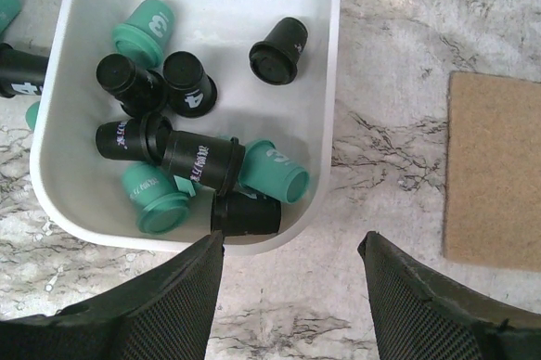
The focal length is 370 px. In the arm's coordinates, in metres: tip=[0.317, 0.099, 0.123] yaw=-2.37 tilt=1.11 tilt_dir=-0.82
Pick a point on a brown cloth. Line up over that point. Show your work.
Brown cloth: at (512, 216)
Going straight down, the gripper lands at: (284, 262)
Offset right in the picture ≈ 0.167 m
Offset up in the picture ≈ 0.033 m
Picture right, in the arm's axes = (cos(yaw), sin(yaw)) = (cos(-2.37), sin(-2.37)) = (-0.717, -0.697)
Picture up, in the arm's axes = (-sin(yaw), cos(yaw)) = (0.697, -0.717)
Move = offset right × picture right + offset up × picture up = 0.167 × (-0.717, -0.697) + 0.033 × (0.697, -0.717) = (-0.097, -0.140) m
New position = tip + move = (0.317, 0.099) + (-0.097, -0.140) = (0.220, -0.041) m
Distance to move = √((-0.097)² + (-0.140)²) = 0.170 m
Lined up already (within 0.02 m)? 0.170 ≥ 0.02, so no
